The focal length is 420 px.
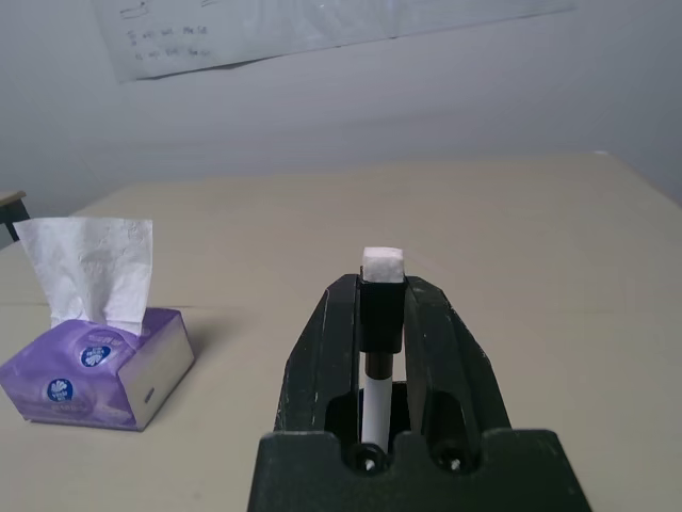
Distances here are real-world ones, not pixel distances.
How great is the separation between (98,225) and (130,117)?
52.76 inches

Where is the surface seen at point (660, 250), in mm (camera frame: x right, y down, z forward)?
(406, -5, 520)

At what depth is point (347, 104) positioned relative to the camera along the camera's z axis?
1.33 meters

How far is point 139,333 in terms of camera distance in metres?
0.36

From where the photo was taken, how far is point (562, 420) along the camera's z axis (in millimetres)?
309

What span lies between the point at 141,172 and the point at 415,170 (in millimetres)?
1104

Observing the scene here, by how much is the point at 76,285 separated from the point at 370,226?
449 millimetres

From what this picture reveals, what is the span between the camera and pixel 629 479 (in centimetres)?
26.3

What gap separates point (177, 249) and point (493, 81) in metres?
1.02

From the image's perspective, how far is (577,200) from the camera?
2.305 feet

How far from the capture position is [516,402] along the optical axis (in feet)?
1.08

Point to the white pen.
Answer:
[376,411]

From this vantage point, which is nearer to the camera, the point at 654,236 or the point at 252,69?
the point at 654,236

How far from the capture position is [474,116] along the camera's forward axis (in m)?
1.27

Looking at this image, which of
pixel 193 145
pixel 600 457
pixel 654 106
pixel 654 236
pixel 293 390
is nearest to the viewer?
pixel 293 390

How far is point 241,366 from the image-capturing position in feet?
1.35

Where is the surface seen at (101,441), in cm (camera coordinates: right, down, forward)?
(-19.4, 15.5, 34.4)

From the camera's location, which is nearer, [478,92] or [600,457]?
[600,457]
